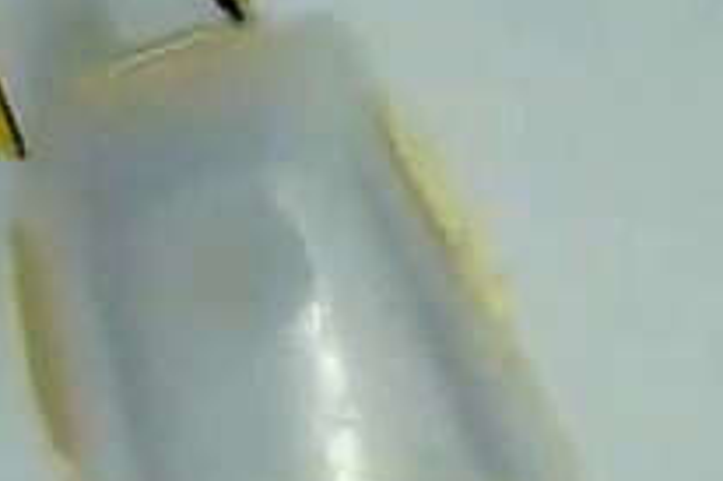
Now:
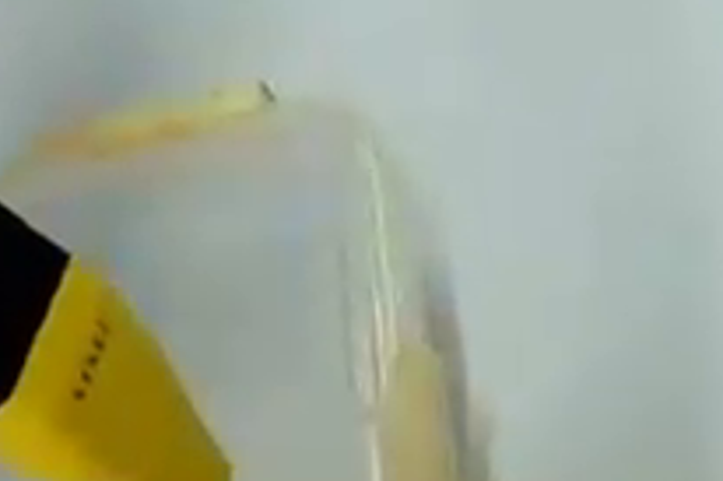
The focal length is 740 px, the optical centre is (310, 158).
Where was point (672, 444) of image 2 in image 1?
[558, 255]
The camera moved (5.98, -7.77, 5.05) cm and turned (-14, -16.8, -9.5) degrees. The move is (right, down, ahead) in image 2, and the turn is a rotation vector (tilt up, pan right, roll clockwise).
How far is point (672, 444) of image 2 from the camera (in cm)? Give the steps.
Match in image 1: (558, 255)
Lens distortion: too large to triangulate
Depth by eye ≈ 16.6 cm
